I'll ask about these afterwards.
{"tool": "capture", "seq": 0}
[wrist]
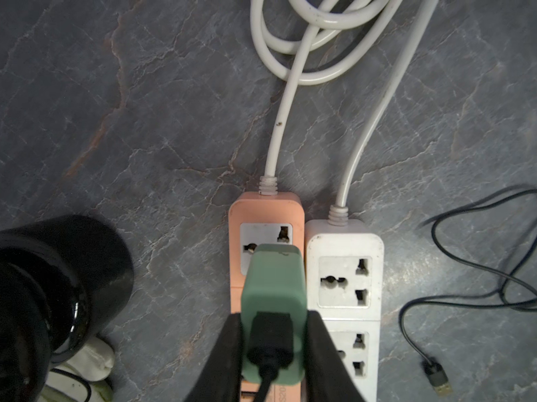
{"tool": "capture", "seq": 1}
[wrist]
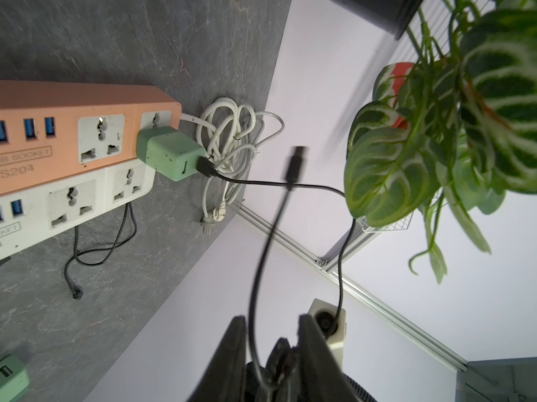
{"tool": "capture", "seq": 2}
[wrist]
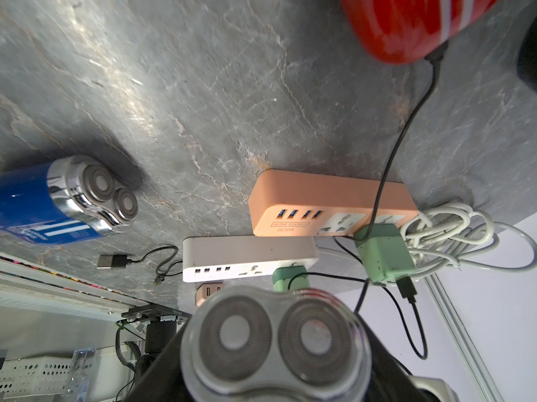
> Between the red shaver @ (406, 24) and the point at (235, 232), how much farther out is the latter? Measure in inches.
It's 6.8 in farther away.
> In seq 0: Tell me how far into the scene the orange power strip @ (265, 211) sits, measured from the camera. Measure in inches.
Somewhere near 5.6 in.
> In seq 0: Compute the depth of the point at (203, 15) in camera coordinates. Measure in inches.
Approximately 6.1 in.
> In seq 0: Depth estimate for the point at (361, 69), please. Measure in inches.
About 6.1 in.
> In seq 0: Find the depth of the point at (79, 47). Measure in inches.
Estimated at 6.5 in.
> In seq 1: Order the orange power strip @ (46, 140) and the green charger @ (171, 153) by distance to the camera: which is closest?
The orange power strip, I think.
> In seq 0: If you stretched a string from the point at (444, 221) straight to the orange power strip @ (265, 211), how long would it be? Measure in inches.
Roughly 5.3 in in a straight line.
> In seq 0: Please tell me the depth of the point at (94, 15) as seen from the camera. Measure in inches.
6.3 in from the camera.
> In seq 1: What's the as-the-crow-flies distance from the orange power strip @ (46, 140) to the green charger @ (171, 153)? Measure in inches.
Close to 3.0 in.
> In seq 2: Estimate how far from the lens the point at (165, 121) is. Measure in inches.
5.0 in.
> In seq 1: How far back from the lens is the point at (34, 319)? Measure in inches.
Somewhere near 9.5 in.
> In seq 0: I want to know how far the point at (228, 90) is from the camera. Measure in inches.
The camera is 6.3 in from the point at (228, 90).
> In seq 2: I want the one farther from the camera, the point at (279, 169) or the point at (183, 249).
The point at (183, 249) is the more distant one.
